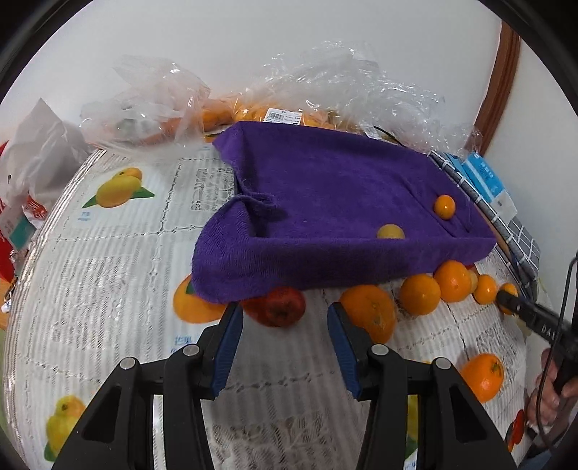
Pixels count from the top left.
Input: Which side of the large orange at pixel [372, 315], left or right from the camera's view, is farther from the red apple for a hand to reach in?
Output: right
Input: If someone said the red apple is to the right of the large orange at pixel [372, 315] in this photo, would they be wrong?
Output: yes
